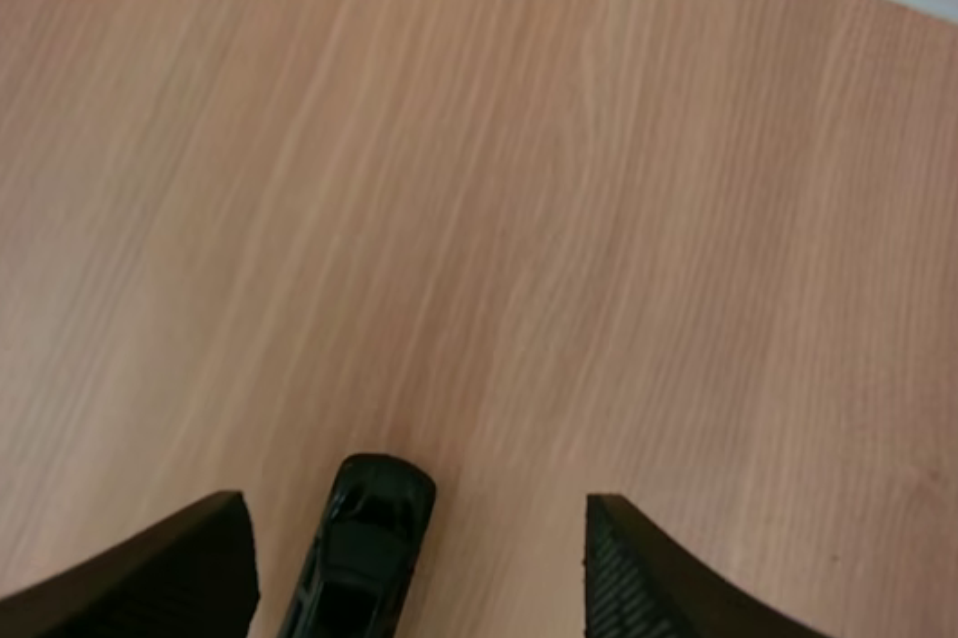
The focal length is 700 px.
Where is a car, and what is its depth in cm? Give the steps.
Position in the image: (349, 591)
Edge pixels: (299, 576), (400, 610)
Apparent size = √((400 - 299)² + (610 - 576)²) = 107 px
Actual size ≈ 2.7 cm
Distance from the camera = focal length · actual size / apparent size = 700 · 2.7 / 107 = 17.7 cm
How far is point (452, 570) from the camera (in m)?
0.20
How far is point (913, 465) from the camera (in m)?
0.22
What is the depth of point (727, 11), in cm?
24.0
